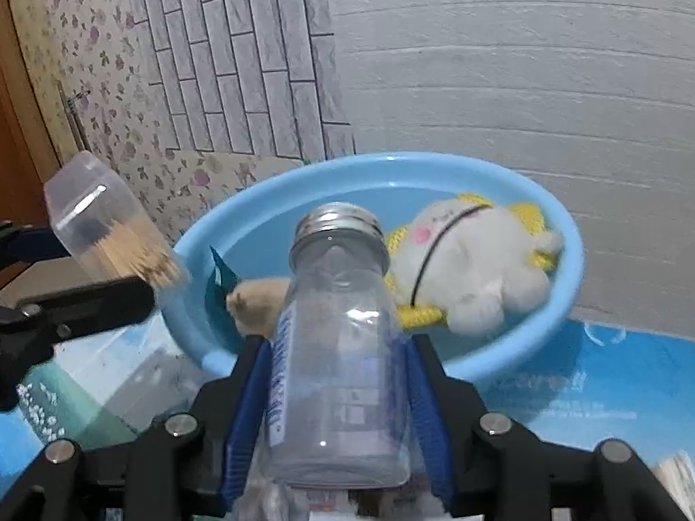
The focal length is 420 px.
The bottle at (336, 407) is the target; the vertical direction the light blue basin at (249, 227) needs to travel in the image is down.
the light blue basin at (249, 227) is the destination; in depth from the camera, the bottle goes farther
